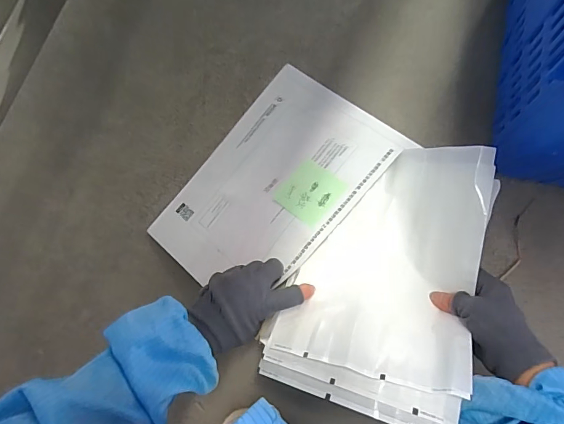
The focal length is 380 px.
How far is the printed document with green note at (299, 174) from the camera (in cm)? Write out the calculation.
Opposite edges: (358, 107), (193, 278)
Actual size ~ 32.7 cm
Size in the image = sqrt((358 - 193)**2 + (278 - 107)**2) = 238 px
Depth = focal length * actual size / size in the image = 380 * 32.7 / 238 = 52.2 cm
